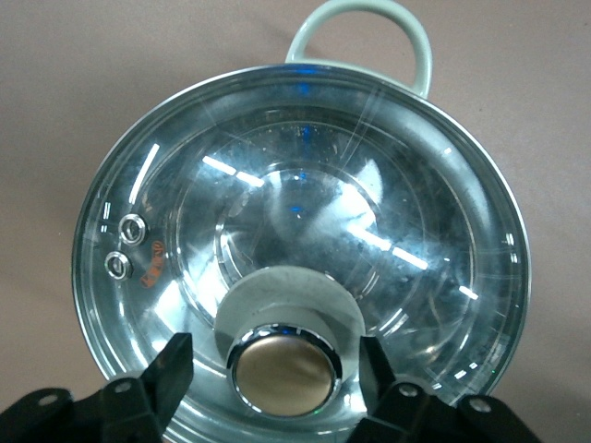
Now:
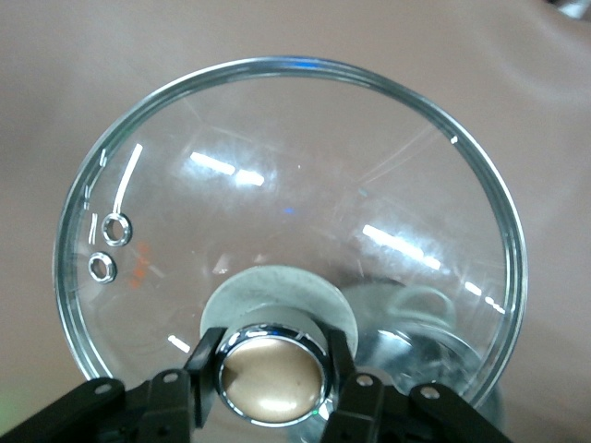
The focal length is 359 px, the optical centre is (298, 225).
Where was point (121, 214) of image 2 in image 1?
moved
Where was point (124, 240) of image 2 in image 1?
moved
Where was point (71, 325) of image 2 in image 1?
moved
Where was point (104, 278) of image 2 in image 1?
moved
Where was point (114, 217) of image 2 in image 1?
moved
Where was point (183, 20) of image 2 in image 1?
out of view
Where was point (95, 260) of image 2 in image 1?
moved
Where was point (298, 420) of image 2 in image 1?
moved
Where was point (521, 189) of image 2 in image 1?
out of view
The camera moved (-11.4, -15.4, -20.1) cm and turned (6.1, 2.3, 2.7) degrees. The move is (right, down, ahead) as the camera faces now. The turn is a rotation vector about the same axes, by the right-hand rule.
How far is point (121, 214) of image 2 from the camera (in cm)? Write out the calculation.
In image 1: it moved, so can't triangulate
Depth by eye ≈ 19.3 cm
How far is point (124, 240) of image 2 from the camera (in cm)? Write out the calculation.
In image 1: it moved, so can't triangulate
Depth by eye ≈ 19.6 cm
